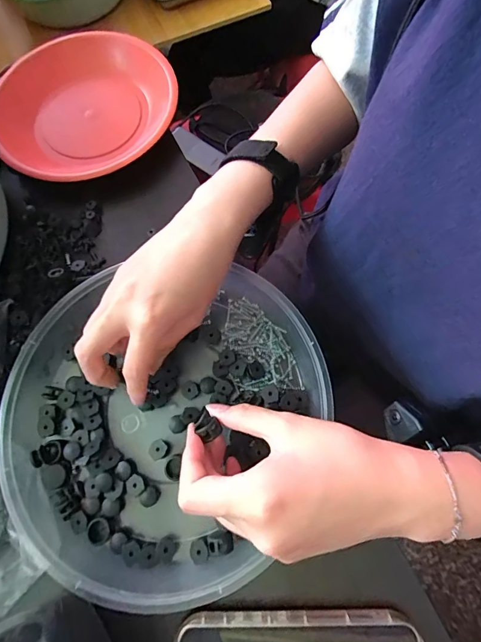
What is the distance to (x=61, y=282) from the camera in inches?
13.23

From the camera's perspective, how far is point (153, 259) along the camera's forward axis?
25.2 centimetres

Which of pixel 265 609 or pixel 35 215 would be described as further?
pixel 35 215

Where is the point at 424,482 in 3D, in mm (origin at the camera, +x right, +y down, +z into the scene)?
(102, 89, 221)

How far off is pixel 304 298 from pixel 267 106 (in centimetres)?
53.6

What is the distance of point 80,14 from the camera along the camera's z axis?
0.697 m

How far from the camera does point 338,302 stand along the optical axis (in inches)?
13.42

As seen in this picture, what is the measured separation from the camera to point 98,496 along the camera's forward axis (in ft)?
0.939

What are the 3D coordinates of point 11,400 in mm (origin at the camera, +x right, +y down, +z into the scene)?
(-169, 57, 286)

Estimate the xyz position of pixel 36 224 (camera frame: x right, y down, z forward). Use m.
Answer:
(-0.198, -0.095, 0.356)

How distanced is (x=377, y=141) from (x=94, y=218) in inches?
10.52

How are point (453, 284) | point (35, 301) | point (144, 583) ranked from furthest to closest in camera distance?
point (35, 301), point (144, 583), point (453, 284)

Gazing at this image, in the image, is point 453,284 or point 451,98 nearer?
point 451,98

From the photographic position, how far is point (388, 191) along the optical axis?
203 millimetres

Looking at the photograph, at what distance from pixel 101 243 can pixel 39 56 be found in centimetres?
23.8

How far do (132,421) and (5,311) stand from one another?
0.482 feet

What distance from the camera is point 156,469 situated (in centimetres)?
29.9

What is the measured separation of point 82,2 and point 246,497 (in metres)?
0.904

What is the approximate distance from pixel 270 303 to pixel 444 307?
0.438ft

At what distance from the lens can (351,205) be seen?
0.241 metres

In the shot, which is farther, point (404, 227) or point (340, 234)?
point (340, 234)

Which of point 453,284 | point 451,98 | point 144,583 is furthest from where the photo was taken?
point 144,583

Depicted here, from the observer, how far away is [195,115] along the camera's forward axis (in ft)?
2.356
